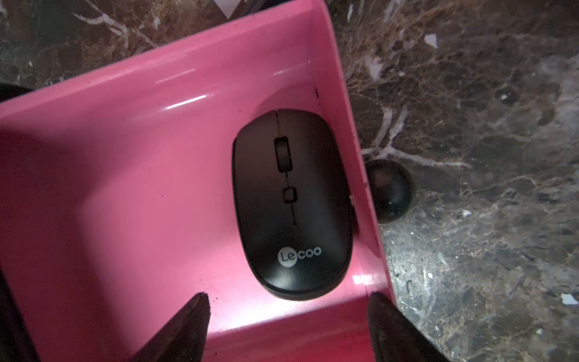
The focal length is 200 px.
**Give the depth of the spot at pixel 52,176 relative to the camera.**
Estimated at 12.7cm.

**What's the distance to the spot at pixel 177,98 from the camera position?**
Maybe 12.0cm.

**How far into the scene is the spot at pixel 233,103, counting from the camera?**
I'd estimate 12.2cm.

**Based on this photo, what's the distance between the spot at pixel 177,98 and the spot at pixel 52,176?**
Approximately 9.4cm.

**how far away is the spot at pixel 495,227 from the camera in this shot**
Close to 12.2cm.

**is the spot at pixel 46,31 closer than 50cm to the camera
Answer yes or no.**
Yes

